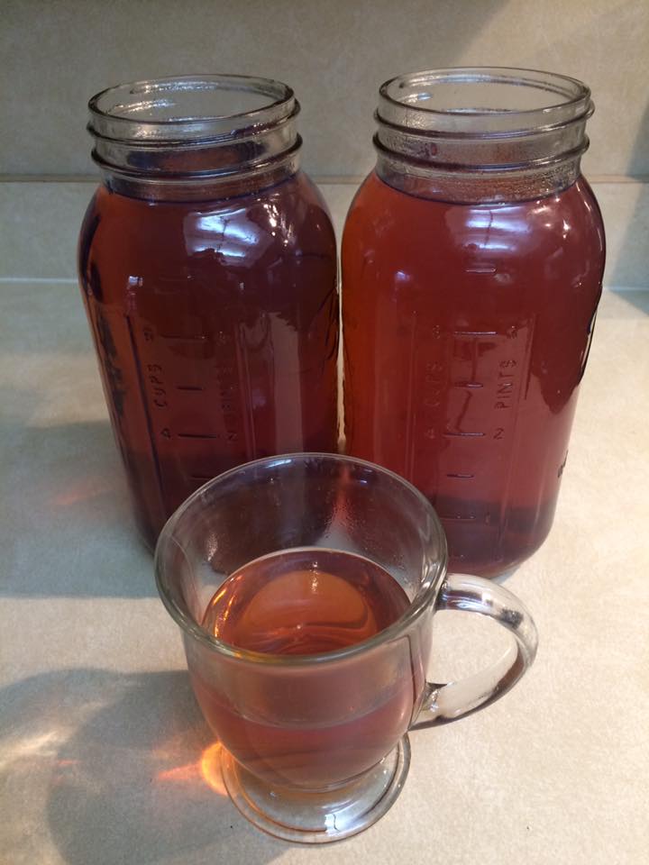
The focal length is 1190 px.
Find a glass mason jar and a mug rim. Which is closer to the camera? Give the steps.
Glass mason jar: at (472, 299), depth ≈ 46.0 cm
Mug rim: at (307, 660), depth ≈ 37.9 cm
Depths: 37.9 < 46.0
Closer: mug rim
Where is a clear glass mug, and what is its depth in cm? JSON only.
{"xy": [336, 696], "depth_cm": 39.8}
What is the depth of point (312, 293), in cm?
48.8
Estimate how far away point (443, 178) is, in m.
0.46
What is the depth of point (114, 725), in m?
0.47
